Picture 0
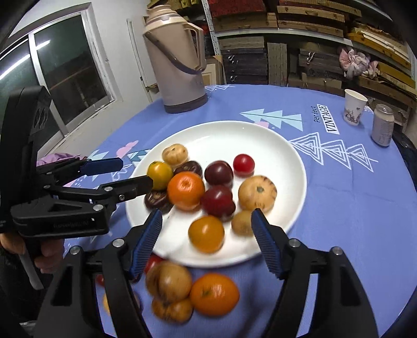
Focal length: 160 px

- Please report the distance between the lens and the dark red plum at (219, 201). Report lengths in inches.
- Roughly 6.7 inches
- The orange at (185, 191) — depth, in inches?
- Roughly 7.3 inches
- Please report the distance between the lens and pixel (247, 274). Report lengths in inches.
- Roughly 5.5 inches
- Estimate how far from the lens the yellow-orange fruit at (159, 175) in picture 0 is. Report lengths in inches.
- Roughly 7.8 inches
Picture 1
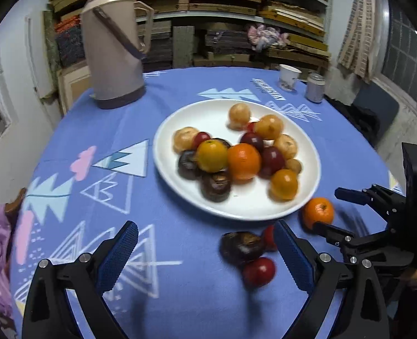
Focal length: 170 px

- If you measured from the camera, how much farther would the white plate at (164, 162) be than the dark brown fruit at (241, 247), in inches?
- Roughly 2.8 inches
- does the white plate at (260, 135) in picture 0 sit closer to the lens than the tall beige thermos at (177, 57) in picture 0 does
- Yes
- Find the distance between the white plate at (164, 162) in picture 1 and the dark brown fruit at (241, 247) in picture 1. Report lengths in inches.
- Roughly 5.5 inches
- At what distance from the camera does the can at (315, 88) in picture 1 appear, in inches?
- Roughly 16.8 inches
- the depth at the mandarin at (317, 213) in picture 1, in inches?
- Roughly 6.7 inches
